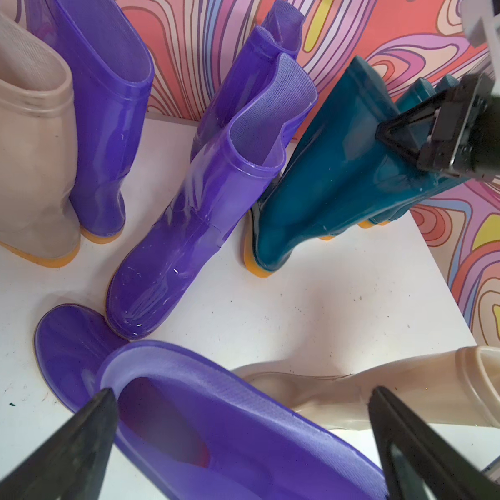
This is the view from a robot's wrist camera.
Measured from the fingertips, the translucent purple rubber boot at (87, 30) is 9.5 in away.
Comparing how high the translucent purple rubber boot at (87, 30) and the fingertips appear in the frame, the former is higher.
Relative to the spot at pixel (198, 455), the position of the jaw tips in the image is higher.
